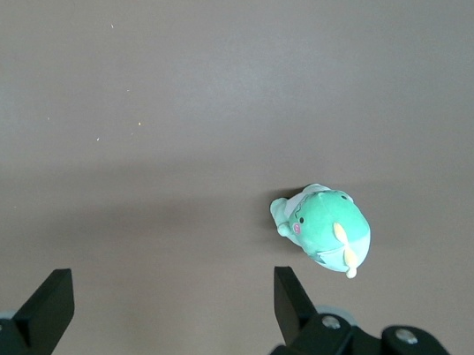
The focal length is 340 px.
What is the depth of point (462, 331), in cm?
64.5
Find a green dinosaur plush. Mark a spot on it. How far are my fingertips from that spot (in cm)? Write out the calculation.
Where the fingertips would meet: at (173, 274), depth ≈ 16.4 cm
Green dinosaur plush: at (322, 229), depth ≈ 45.3 cm
Forward = object depth − fingertip depth = 45.3 − 16.4 = 28.9 cm
Right of the fingertips ≈ 17.9 cm
Down from the fingertips ≈ 4.6 cm
Straight-line distance = √(forward² + right² + down²) = √(28.9² + 17.9² + 4.6²) = 34.3 cm
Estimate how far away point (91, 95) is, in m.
0.615
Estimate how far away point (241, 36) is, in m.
0.598
